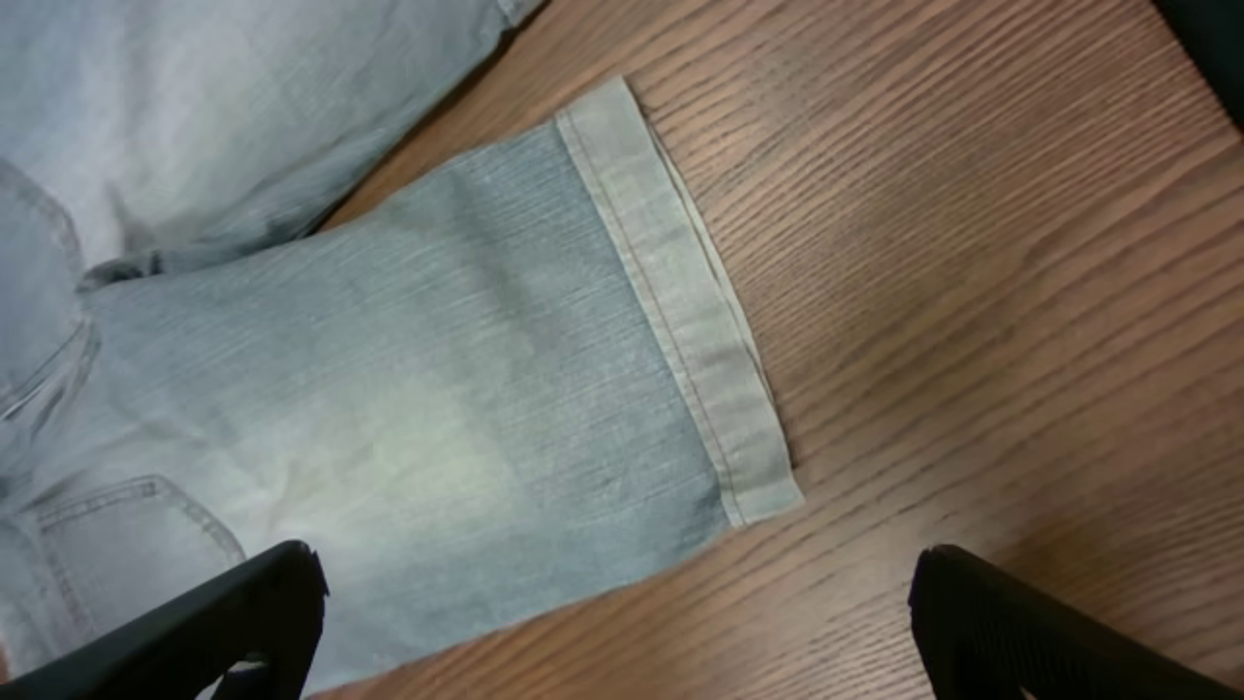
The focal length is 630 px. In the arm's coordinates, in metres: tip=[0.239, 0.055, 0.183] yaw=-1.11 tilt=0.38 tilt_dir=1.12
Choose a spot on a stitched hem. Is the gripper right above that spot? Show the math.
Stitched hem: at (628, 174)
Going straight down, the gripper lands at: (723, 371)
Offset right in the image ≈ -0.044 m
Offset up in the image ≈ 0.087 m
Image right, in the arm's axes = (cos(yaw), sin(yaw)) = (cos(-1.11), sin(-1.11)) = (0.445, -0.896)
Image up, in the arm's axes = (-sin(yaw), cos(yaw)) = (0.896, 0.445)
Move = offset right · image right + offset up · image up = -0.044 · (0.445, -0.896) + 0.087 · (0.896, 0.445) = (0.058, 0.078) m
Target = tip + move = (0.239, 0.055) + (0.058, 0.078) = (0.297, 0.133) m
Length of the move = √(0.058² + 0.078²) = 0.097 m
Lined up (within 0.02 m)? 0.097 ≥ 0.02, so no
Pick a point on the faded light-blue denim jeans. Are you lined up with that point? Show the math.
Faded light-blue denim jeans: at (442, 389)
Going straight down, the gripper lands at: (723, 371)
Offset right in the image ≈ -0.142 m
Offset up in the image ≈ -0.017 m
Image right, in the arm's axes = (cos(yaw), sin(yaw)) = (cos(-1.11), sin(-1.11)) = (0.445, -0.896)
Image up, in the arm's axes = (-sin(yaw), cos(yaw)) = (0.896, 0.445)
Move = offset right · image right + offset up · image up = -0.142 · (0.445, -0.896) + (-0.017) · (0.896, 0.445) = (-0.078, 0.120) m
Target = tip + move = (0.239, 0.055) + (-0.078, 0.120) = (0.161, 0.175) m
Length of the move = √((-0.078)² + 0.120²) = 0.143 m
Lined up (within 0.02 m)? 0.143 ≥ 0.02, so no
